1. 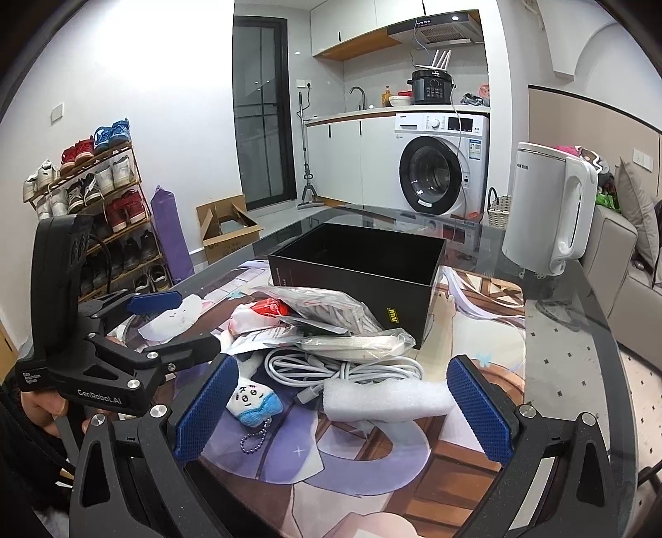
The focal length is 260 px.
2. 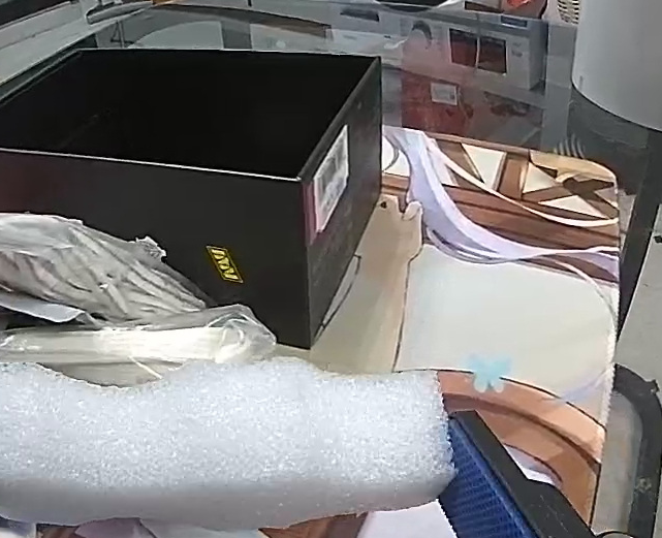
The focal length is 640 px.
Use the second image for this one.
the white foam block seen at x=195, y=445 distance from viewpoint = 0.102 metres
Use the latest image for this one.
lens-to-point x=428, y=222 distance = 0.309 metres
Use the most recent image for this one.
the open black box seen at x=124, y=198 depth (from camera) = 0.225 metres
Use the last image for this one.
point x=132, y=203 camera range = 0.225 metres
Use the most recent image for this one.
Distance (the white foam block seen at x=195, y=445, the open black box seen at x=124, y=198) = 0.146 metres
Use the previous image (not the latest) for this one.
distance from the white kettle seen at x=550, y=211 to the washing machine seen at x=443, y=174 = 1.268 metres
